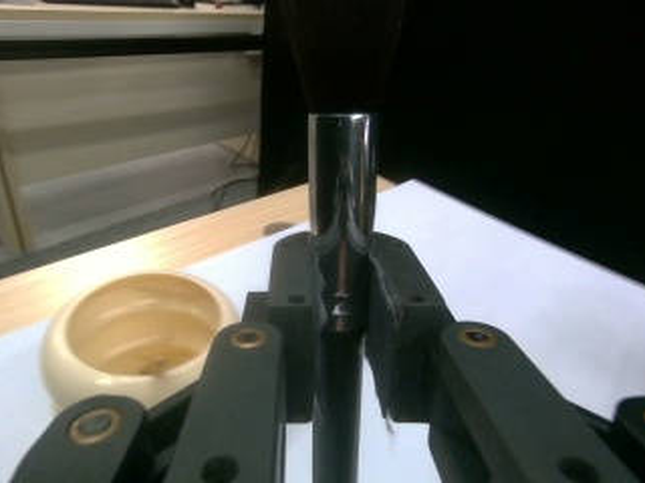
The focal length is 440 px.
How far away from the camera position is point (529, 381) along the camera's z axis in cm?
6.2

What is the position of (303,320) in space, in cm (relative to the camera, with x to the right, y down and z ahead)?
(-0.3, 1.3, 7.4)

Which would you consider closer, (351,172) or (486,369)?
(486,369)

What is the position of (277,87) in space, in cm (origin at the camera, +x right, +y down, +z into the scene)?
(-14.8, -50.0, 140.9)

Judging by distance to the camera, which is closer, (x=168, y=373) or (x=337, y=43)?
(x=337, y=43)

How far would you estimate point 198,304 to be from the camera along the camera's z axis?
0.855 ft

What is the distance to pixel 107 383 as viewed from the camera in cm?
18.9

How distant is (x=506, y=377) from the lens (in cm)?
6.2

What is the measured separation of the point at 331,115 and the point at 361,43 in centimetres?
1.4

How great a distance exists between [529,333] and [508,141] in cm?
77.5

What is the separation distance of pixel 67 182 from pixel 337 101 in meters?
1.759

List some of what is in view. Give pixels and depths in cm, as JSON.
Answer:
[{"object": "brush", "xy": [339, 252], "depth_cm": 8.8}]

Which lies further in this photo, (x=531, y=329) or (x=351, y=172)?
(x=531, y=329)

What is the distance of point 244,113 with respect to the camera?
74.71 inches

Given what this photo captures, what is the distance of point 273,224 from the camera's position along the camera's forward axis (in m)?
0.549

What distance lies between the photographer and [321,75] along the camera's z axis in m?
0.081

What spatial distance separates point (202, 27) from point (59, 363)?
1433 mm

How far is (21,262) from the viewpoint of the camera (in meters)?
1.366
